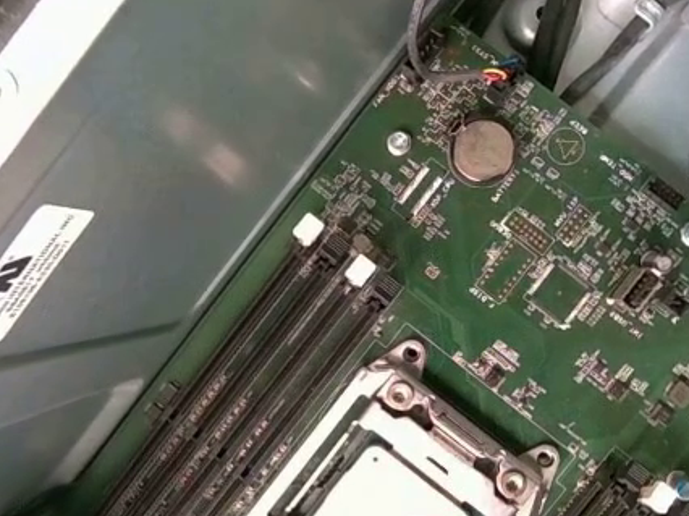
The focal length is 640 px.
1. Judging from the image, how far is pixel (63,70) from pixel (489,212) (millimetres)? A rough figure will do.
158mm
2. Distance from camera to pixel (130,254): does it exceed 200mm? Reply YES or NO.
NO
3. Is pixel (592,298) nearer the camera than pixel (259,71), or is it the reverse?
pixel (259,71)
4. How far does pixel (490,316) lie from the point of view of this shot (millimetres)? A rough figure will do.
207mm
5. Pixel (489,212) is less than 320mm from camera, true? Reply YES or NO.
YES
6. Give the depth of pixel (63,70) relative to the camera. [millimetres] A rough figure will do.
69mm
